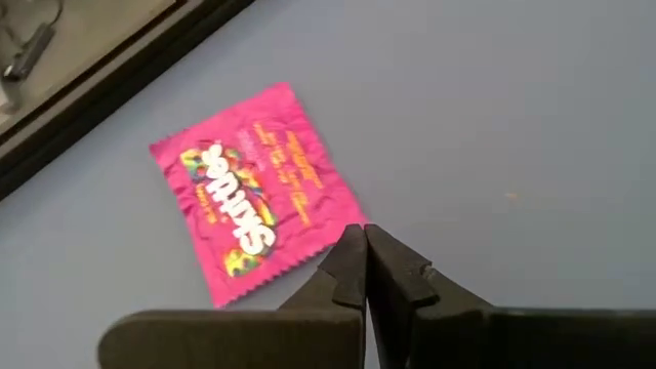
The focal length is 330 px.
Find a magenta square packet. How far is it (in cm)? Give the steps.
Pixel: (268, 203)
Edge pixels: (187, 225), (327, 155)
Size in pixels = √((327 - 187)² + (225 - 155)²) = 157 px
True size ≈ 7.1 cm
Depth = focal length · true size / size in pixels = 330 · 7.1 / 157 = 14.9 cm
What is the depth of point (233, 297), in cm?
13.6
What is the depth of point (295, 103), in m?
0.163
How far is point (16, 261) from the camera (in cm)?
16.1
